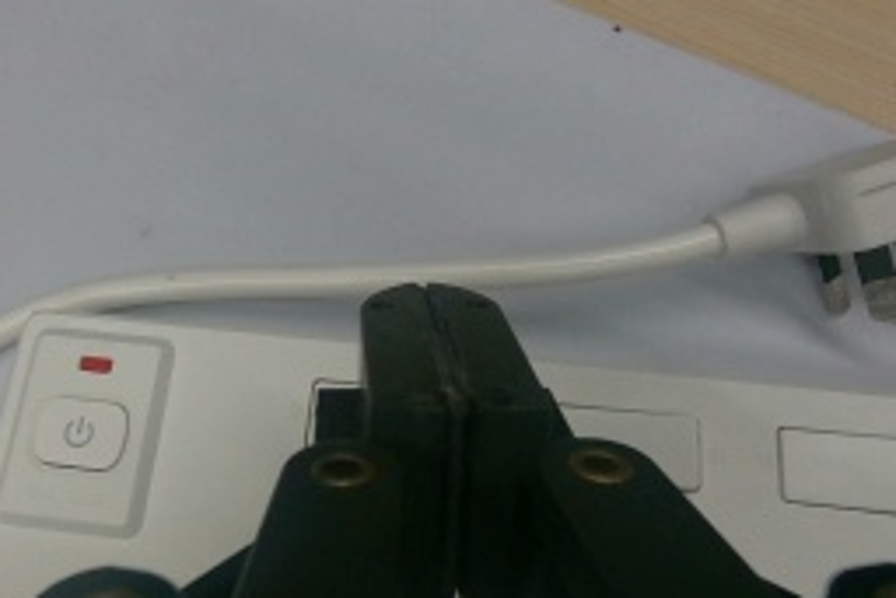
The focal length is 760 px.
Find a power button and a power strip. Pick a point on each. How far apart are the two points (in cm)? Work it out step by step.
Power button: at (82, 431), depth ≈ 14.6 cm
Power strip: at (838, 480), depth ≈ 13.8 cm
Difference in the image plane ≈ 14.1 cm
Depth difference = 14.6 − 13.8 = 0.8 cm
Straight-line distance = √(difference in the image plane² + depth difference²) = √(14.1² + 0.8²) = 14.1 cm
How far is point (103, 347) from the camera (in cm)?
15.3
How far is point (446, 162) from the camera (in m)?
0.19
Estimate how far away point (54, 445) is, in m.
0.15
